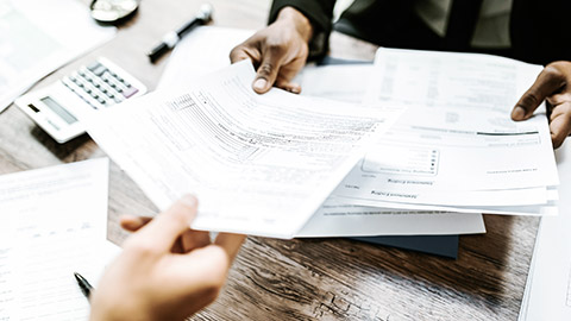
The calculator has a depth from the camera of 790mm.
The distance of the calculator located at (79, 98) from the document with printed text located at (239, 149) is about 265mm.
